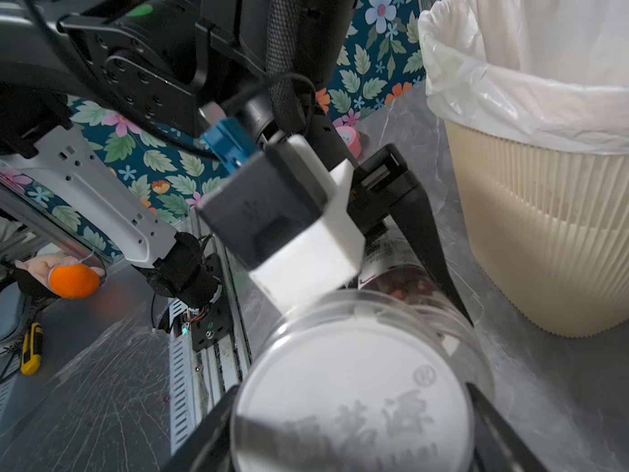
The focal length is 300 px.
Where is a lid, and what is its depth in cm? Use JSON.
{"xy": [354, 418], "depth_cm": 7.4}
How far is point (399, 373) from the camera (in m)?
0.07
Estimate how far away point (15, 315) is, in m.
0.69
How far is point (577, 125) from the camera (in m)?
0.16
